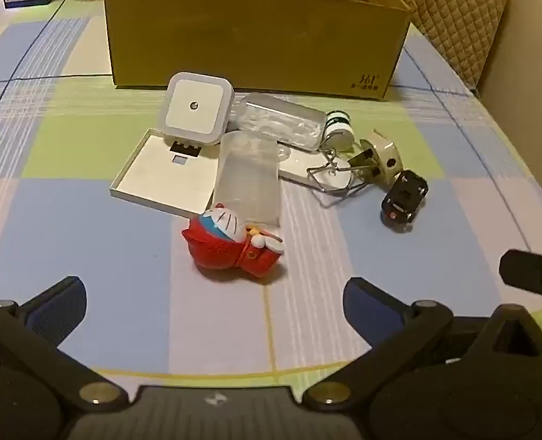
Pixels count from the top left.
**Question:** What's the depth of pixel column 197, row 45 in this frame? No need to be exact. Reply in plain English.
**Answer:** Roughly 379 millimeters from the viewpoint.

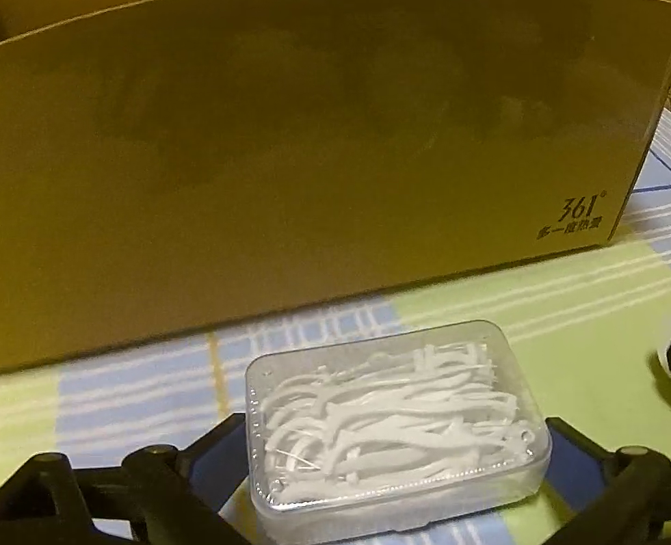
**Question:** What's the depth of pixel column 665, row 216 in this frame? No need to be exact. Reply in plain English.
**Answer:** Roughly 251 millimeters from the viewpoint.

